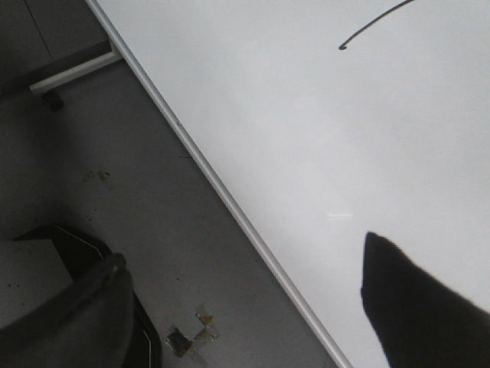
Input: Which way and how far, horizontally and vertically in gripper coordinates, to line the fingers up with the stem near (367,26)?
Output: It's 11.1 cm to the right and 7.7 cm up.
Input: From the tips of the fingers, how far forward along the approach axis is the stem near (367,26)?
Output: 26.4 cm in the pointing direction.
